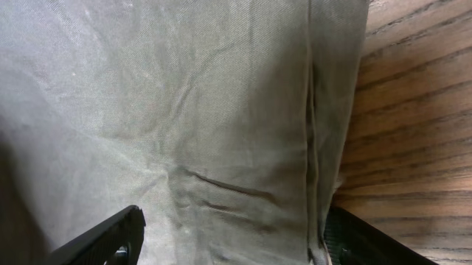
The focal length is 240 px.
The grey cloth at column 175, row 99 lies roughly 58mm from the fingertips.
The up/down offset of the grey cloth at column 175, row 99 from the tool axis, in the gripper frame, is 39mm up.
